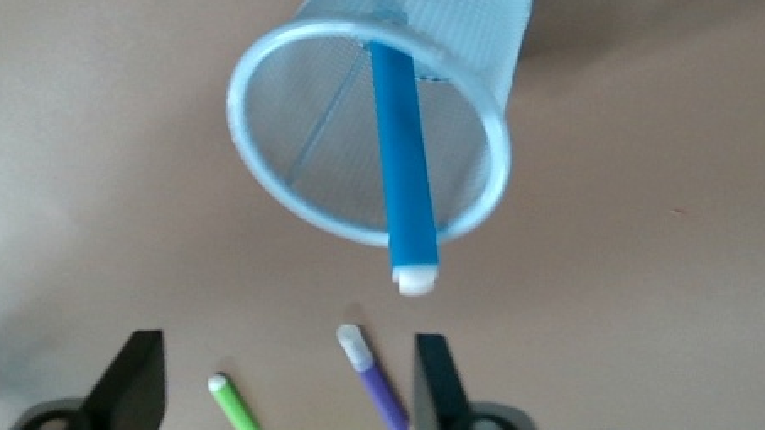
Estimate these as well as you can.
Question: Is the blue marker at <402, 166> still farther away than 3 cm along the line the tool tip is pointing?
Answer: yes

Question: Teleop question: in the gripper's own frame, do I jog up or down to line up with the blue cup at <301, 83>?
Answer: up

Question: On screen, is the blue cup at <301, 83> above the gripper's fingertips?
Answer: yes

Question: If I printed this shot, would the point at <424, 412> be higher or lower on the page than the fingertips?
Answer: lower

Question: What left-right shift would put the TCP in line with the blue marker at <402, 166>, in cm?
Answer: right: 3.3

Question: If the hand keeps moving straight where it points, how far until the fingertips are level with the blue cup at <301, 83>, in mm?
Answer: 89

